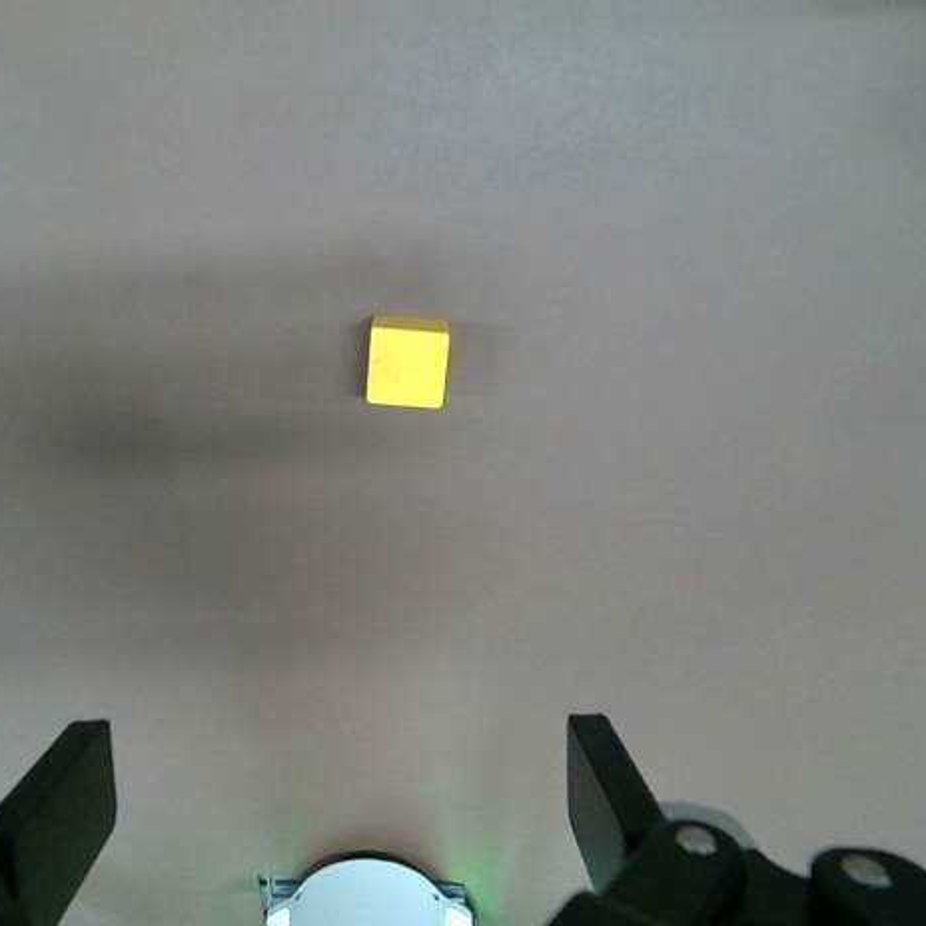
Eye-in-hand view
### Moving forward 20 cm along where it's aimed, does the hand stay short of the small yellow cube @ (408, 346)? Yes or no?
Yes.

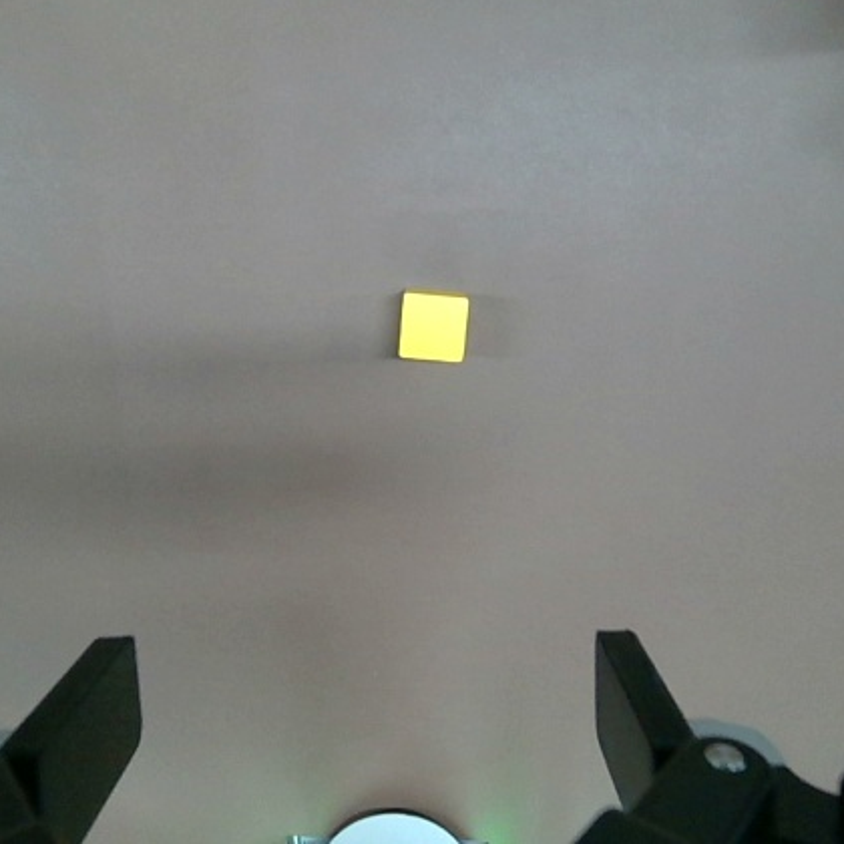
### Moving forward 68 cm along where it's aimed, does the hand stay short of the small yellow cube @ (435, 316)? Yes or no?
No.

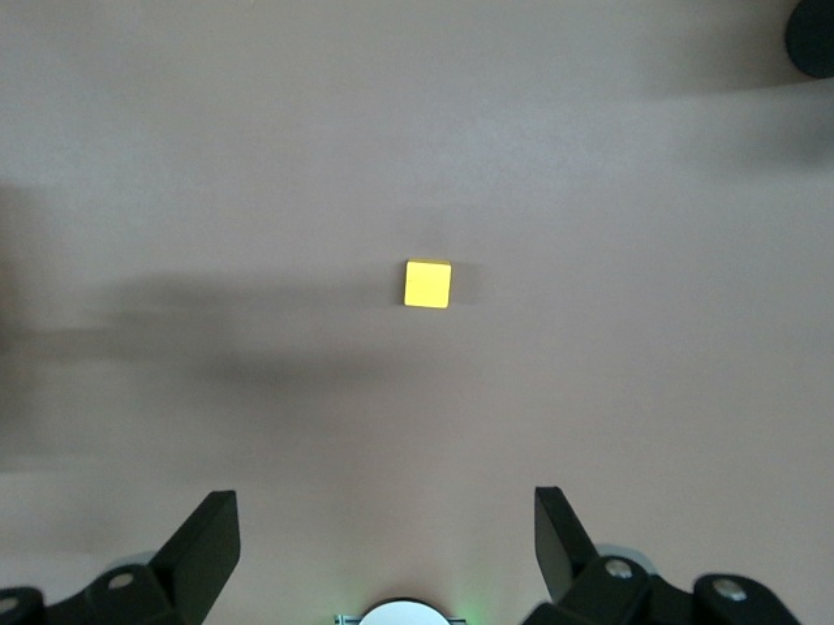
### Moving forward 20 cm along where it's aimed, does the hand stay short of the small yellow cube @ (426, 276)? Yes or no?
Yes.

